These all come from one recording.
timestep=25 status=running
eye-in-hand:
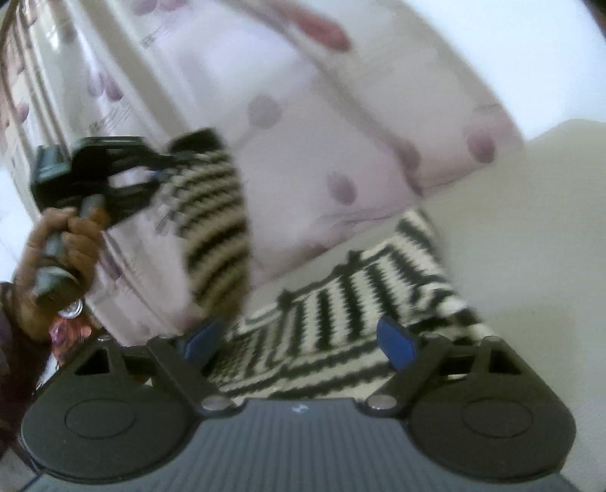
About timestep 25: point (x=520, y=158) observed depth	35 centimeters
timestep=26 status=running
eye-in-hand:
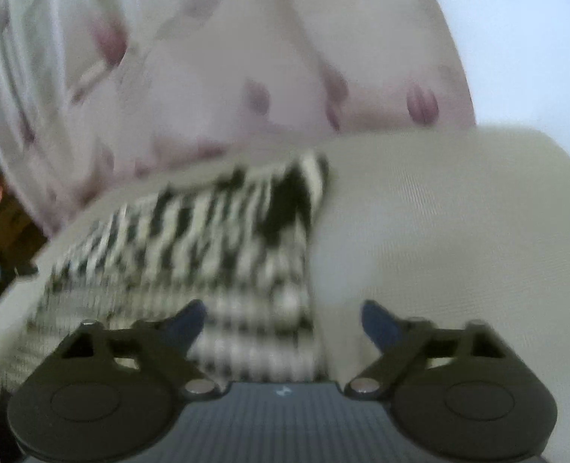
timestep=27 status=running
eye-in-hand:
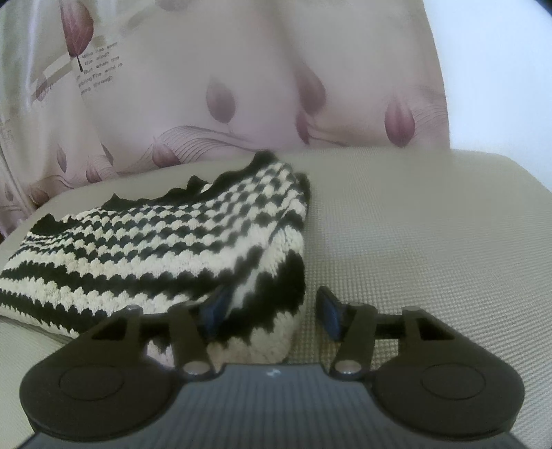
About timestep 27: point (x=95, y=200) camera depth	42 centimeters
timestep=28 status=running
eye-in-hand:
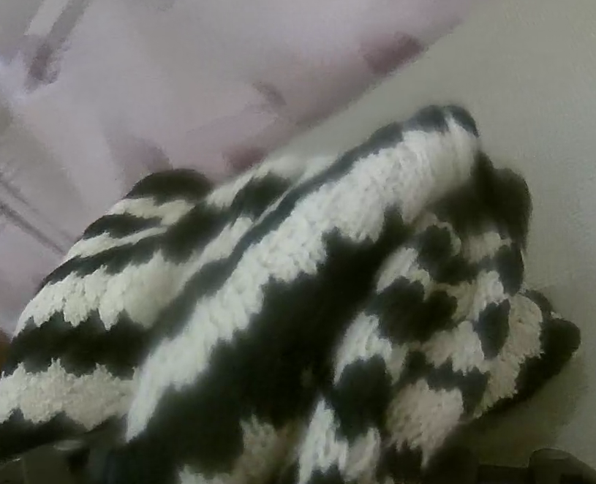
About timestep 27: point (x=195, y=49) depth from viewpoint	34 centimeters
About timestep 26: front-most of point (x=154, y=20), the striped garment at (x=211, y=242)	The striped garment at (x=211, y=242)
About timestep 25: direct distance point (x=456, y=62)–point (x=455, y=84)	4 centimeters
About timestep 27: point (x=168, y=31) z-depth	31 centimeters
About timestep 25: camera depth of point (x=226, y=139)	58 centimeters
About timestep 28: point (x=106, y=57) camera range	64 centimeters
